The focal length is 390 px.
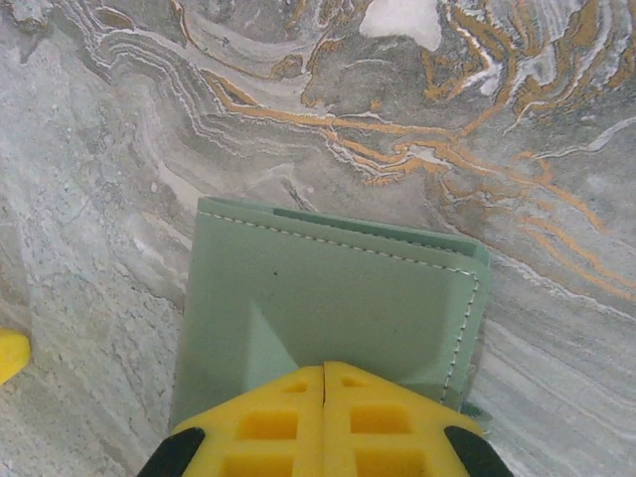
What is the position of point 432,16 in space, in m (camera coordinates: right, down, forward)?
(0.029, -0.056, 0.097)

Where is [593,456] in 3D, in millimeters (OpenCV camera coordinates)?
(65, 52, 92)

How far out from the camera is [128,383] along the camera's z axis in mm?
132

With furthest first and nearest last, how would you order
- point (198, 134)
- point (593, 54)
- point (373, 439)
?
point (198, 134) > point (593, 54) > point (373, 439)

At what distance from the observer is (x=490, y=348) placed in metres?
0.097

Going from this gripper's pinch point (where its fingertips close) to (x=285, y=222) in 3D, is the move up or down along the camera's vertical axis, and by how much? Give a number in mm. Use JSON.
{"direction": "up", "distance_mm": 39}

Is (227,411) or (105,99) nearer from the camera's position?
(227,411)

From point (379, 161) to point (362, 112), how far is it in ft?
0.046

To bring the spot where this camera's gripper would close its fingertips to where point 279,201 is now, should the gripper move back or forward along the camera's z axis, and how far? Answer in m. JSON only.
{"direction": "forward", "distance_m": 0.019}

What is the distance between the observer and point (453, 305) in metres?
0.081

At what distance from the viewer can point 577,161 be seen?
9.0 centimetres

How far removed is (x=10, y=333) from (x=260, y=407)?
122mm

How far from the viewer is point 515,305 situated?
0.095 meters

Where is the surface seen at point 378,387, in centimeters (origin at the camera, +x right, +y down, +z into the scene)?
(1.2, 3.0, 7.8)

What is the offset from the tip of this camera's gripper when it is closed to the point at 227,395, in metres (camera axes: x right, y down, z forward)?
(-0.025, 0.004, 0.005)

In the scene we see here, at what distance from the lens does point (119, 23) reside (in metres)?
0.126

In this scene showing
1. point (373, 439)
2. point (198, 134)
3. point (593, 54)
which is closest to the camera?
point (373, 439)

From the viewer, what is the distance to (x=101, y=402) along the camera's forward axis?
0.136 meters

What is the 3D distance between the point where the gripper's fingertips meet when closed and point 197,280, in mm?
41

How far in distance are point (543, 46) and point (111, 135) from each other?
0.422 feet

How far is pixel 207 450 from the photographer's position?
0.191ft

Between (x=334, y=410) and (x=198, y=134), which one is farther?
(x=198, y=134)

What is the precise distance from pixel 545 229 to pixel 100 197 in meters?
0.135

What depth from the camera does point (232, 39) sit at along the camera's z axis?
11.4cm

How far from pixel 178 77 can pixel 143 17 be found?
0.079ft

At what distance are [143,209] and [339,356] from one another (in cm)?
8.1

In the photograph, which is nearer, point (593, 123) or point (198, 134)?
point (593, 123)
